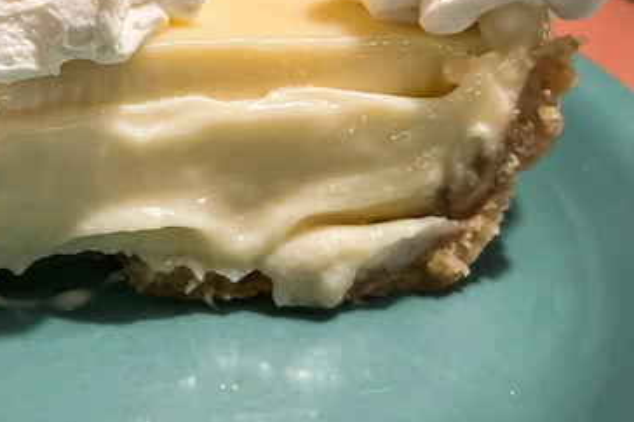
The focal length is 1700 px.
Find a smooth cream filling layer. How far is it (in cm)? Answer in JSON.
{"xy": [180, 145], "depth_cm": 24.5}
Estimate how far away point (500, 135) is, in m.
0.25
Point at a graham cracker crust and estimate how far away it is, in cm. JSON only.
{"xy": [464, 211], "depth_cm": 25.5}
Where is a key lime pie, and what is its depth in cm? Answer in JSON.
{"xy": [229, 11], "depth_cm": 25.3}
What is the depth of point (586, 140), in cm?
27.4
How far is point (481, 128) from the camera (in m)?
0.25
